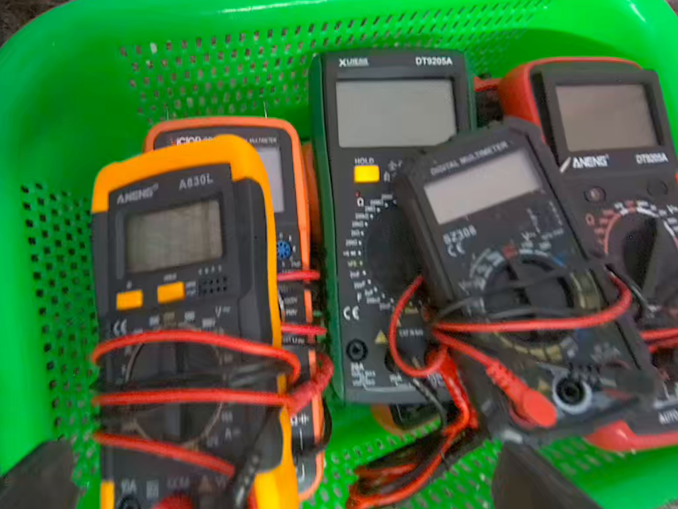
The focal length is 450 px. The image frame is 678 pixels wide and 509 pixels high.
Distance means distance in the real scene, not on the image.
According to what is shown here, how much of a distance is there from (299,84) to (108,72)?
4.00 inches

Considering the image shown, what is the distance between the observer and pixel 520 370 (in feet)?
0.595

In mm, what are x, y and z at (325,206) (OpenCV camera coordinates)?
(-8, -23, 223)

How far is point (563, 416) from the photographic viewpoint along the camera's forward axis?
0.181 m

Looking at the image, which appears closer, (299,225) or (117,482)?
(117,482)

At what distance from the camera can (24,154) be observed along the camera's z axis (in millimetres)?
176

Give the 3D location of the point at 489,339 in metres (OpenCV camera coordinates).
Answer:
(0.056, 0.030, 0.184)

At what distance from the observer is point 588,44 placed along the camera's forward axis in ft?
0.893

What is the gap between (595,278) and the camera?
189 millimetres

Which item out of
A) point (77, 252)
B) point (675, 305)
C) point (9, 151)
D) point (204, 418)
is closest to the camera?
point (204, 418)

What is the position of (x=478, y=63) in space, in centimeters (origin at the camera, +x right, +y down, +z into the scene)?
(8.5, -11.2, 28.3)

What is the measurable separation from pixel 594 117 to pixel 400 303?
14.4cm

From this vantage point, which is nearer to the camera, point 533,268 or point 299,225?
point 533,268

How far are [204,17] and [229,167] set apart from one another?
78mm

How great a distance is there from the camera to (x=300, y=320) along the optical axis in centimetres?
20.7

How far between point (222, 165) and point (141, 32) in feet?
0.263

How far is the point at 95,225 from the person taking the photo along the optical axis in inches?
6.33

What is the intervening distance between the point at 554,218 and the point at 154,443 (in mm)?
170

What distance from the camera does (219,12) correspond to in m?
0.188

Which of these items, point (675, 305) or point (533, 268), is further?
point (675, 305)

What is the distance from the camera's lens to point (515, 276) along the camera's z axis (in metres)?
0.189

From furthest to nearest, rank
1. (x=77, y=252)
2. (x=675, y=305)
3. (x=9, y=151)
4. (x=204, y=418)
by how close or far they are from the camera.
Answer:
1. (x=675, y=305)
2. (x=77, y=252)
3. (x=9, y=151)
4. (x=204, y=418)

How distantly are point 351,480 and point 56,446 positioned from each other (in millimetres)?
198
